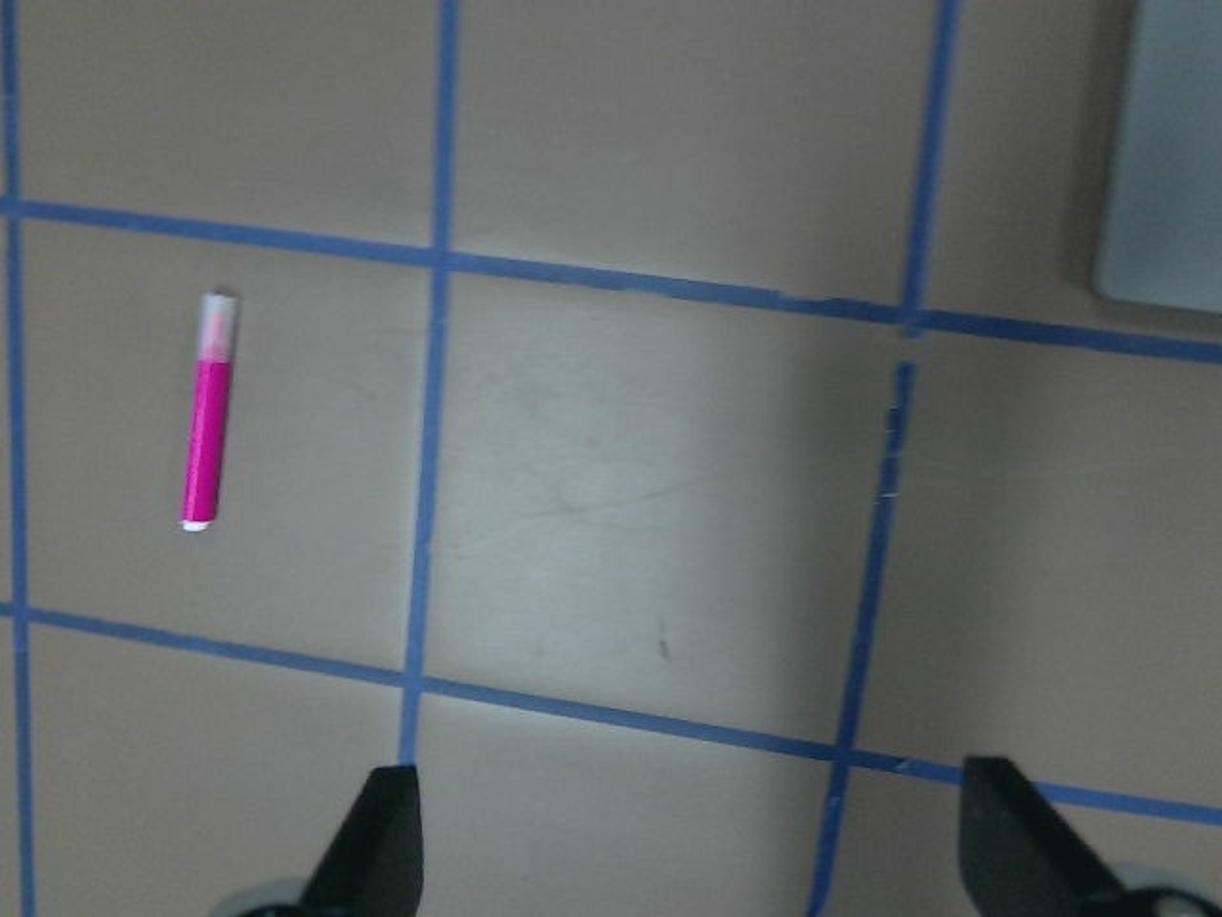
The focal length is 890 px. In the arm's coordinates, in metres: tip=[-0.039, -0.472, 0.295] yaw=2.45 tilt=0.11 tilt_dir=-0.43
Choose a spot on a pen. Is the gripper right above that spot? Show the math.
Pen: pixel (218, 314)
Going straight down, the gripper lands at: (709, 485)
Offset right in the picture ~ -0.262 m
Offset up in the picture ~ 0.096 m
Picture right, in the arm's axes = (cos(yaw), sin(yaw)) = (cos(2.45), sin(2.45)) = (-0.770, 0.638)
Picture up, in the arm's axes = (-sin(yaw), cos(yaw)) = (-0.638, -0.770)
Move = offset right * picture right + offset up * picture up = -0.262 * (-0.770, 0.638) + 0.096 * (-0.638, -0.770) = (0.140, -0.241) m
Target = tip + move = (-0.039, -0.472) + (0.140, -0.241) = (0.101, -0.713) m
Length of the move = sqrt(0.140**2 + (-0.241)**2) = 0.279 m
Lined up (within 0.02 m)? 0.279 >= 0.02, so no
